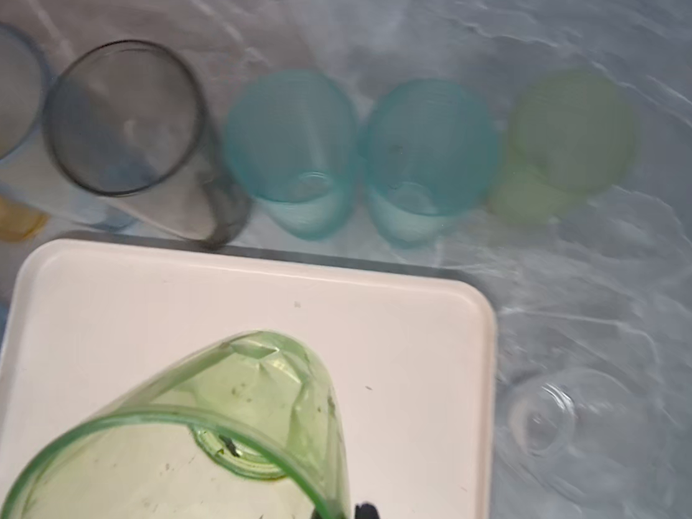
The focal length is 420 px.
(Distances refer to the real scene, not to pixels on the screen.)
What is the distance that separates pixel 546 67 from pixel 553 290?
0.190 m

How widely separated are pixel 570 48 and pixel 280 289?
1.075ft

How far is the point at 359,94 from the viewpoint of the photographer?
38.2 centimetres

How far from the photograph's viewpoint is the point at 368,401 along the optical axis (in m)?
0.321

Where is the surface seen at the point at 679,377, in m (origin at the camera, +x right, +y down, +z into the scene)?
(0.262, 0.087, 0.319)

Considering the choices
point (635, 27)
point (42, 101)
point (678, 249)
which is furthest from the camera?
point (635, 27)

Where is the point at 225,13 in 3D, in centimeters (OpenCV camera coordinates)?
(-11.1, -21.2, 40.3)

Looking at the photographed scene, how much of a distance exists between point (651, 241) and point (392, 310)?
0.731 ft

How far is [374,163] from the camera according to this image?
244 millimetres

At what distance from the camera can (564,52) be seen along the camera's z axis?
0.384 meters

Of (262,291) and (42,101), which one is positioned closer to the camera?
(42,101)

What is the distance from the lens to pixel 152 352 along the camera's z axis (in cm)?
33.4

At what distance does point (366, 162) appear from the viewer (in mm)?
244

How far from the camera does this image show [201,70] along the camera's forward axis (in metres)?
0.392

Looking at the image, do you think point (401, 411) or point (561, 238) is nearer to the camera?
point (401, 411)

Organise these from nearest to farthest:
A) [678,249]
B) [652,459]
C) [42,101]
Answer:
[42,101]
[652,459]
[678,249]

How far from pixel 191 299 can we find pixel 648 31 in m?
0.460

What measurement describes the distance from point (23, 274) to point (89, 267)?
49mm

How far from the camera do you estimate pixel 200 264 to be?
0.347 m

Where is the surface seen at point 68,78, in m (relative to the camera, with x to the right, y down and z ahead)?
(-0.150, -0.091, 0.235)

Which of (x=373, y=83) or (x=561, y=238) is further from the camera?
(x=373, y=83)

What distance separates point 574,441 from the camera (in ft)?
1.023

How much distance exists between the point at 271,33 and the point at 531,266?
30.1cm
